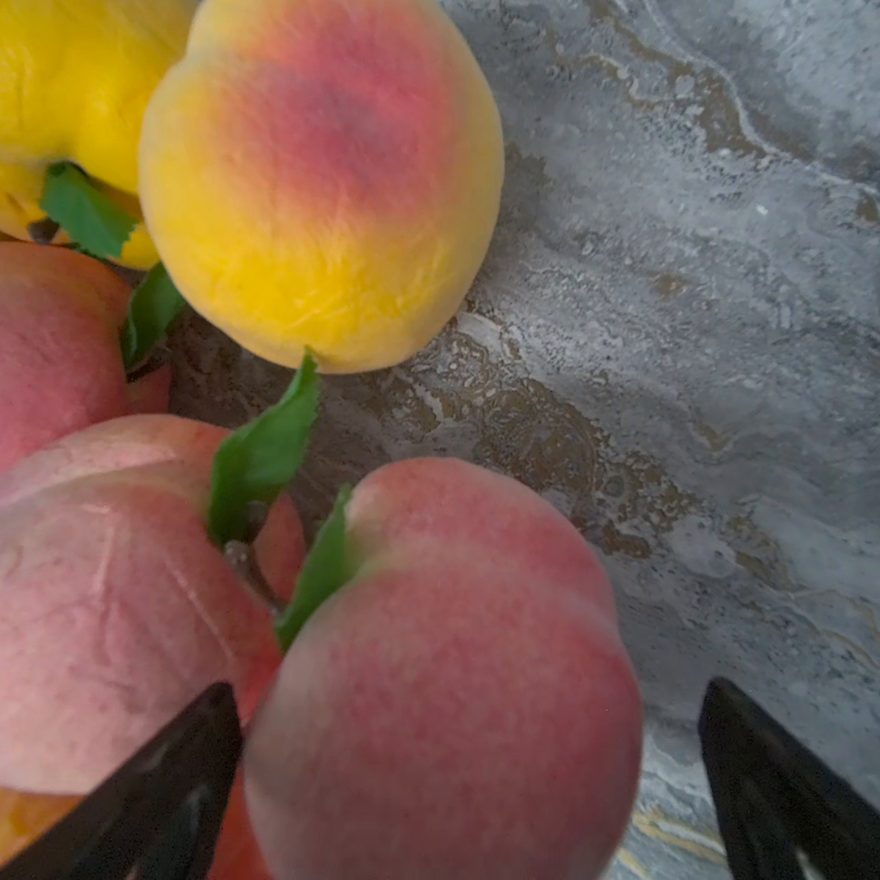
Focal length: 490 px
The green leaf near (97, 224) or the yellow peach near (322, 154) — which is the hand nearer to?
Answer: Pretty sure it's the yellow peach.
